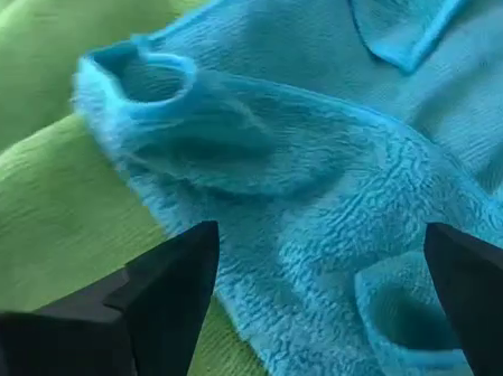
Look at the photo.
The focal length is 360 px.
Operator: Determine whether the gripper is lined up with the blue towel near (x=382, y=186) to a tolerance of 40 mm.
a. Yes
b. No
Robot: a
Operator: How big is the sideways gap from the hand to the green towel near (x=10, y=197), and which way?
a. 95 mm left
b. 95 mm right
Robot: a
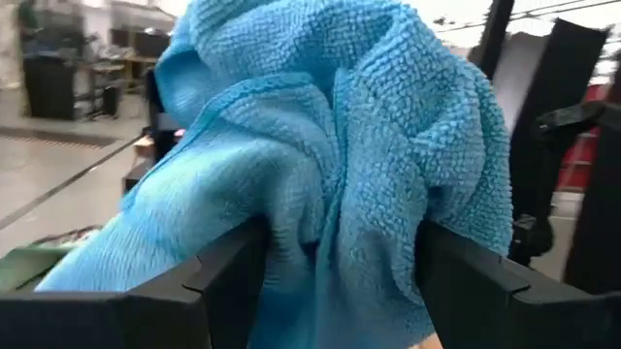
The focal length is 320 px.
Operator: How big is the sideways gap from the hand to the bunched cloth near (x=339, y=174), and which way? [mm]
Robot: 2 mm left
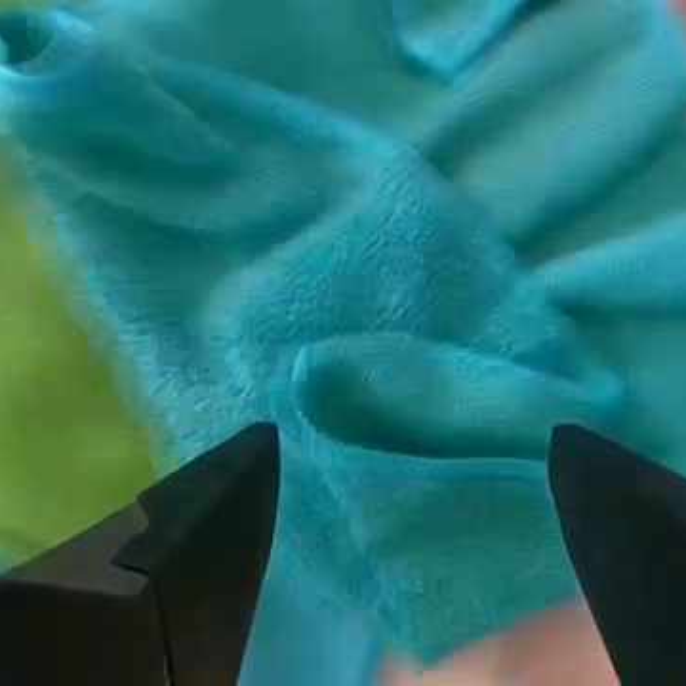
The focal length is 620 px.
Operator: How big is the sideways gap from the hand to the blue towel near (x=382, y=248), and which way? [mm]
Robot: 6 mm left
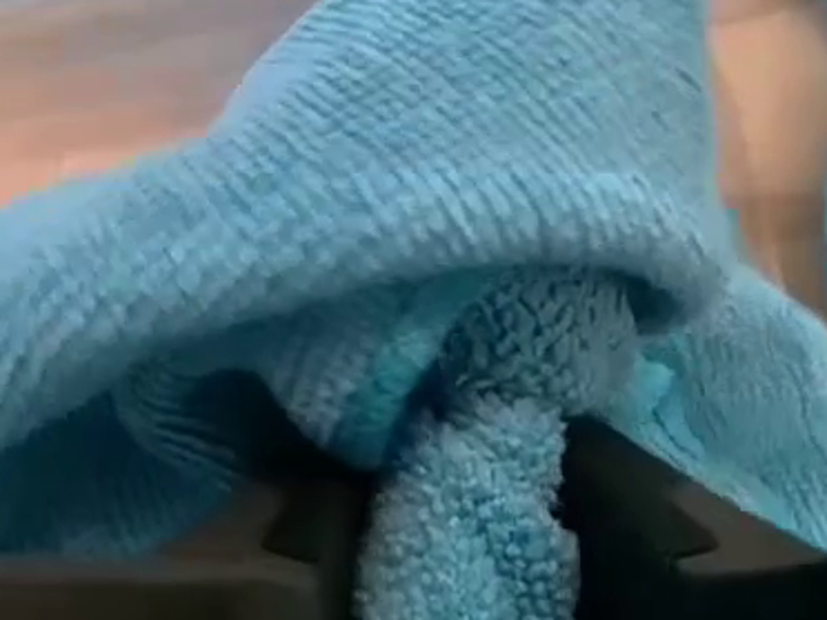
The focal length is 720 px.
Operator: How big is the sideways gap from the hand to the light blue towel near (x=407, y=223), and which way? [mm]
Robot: 8 mm left
